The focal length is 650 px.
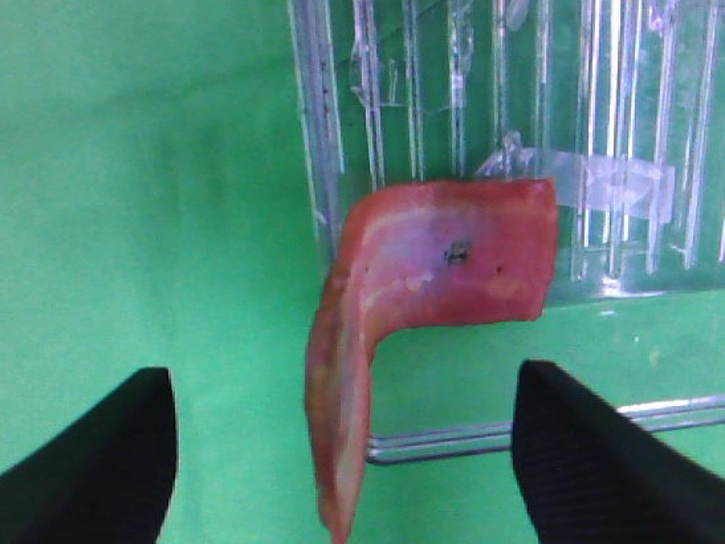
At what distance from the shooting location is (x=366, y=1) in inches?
6.16

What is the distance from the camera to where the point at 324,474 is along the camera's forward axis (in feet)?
0.354

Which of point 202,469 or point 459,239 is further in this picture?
point 202,469

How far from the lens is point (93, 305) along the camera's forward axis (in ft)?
0.600

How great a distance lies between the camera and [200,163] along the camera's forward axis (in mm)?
170

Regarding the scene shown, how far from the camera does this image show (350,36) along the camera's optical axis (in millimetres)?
159

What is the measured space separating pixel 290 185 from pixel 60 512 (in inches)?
4.44

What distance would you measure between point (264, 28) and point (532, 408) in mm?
108

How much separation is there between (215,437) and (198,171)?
0.085 meters

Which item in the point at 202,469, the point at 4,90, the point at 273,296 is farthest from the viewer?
the point at 202,469

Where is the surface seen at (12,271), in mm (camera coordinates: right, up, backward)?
(-95, 0, -177)

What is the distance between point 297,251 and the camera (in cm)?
18.3

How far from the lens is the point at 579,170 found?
17.9cm

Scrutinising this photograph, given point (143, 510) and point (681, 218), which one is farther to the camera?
point (681, 218)

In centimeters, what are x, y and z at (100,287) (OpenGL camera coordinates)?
(-7.3, -0.4, -18.1)

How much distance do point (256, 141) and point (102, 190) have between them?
0.140 feet

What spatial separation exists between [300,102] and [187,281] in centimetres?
6.0

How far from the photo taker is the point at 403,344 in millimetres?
198

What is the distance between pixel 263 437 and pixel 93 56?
0.396ft

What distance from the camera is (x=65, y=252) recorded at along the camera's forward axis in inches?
6.92

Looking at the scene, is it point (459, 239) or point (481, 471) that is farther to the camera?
point (481, 471)

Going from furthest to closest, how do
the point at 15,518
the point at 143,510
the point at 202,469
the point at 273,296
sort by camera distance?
the point at 202,469 → the point at 273,296 → the point at 143,510 → the point at 15,518

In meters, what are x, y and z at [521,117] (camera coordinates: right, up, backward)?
(0.042, 0.041, -0.172)
